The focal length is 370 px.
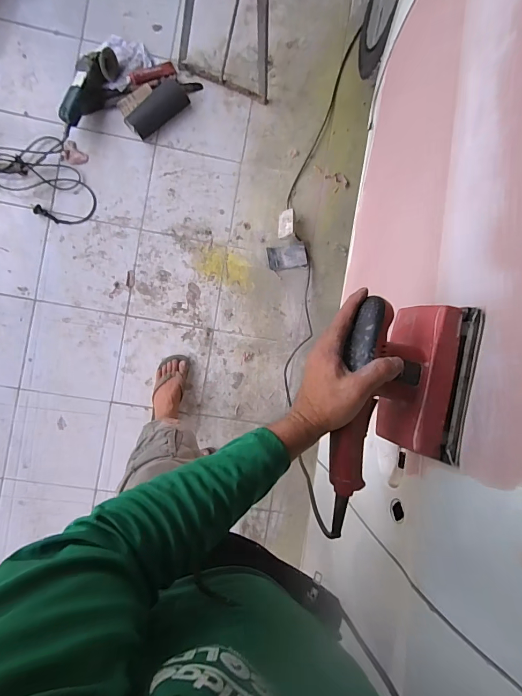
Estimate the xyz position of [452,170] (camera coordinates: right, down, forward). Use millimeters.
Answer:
(278, -257, 542)

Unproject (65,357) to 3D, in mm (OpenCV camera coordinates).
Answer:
(-692, 33, 1323)

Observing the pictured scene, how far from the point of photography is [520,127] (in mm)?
457

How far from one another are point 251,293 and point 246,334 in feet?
0.51

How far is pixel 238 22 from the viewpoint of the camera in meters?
1.38

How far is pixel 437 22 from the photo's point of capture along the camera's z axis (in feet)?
2.27

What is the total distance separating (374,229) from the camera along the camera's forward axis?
810 millimetres

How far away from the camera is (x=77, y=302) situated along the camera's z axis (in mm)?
1317

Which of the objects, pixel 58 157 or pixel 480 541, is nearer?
pixel 480 541

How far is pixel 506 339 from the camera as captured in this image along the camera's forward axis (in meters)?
0.42

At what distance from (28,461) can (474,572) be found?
142.7cm

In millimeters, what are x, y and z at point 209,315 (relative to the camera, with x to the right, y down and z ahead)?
(-187, -117, 1351)

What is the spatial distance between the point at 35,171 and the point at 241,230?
73.7cm

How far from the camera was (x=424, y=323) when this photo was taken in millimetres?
453

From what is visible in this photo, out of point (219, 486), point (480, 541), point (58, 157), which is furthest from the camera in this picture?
point (58, 157)

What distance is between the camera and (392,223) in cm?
72.0

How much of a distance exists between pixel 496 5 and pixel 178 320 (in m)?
1.10

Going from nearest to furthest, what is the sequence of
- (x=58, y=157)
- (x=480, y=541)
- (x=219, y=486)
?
(x=219, y=486) < (x=480, y=541) < (x=58, y=157)

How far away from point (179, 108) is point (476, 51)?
1074 mm

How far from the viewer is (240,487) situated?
0.37m

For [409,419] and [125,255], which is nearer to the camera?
[409,419]

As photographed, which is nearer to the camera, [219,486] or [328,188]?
[219,486]

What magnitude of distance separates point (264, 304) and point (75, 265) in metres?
0.68
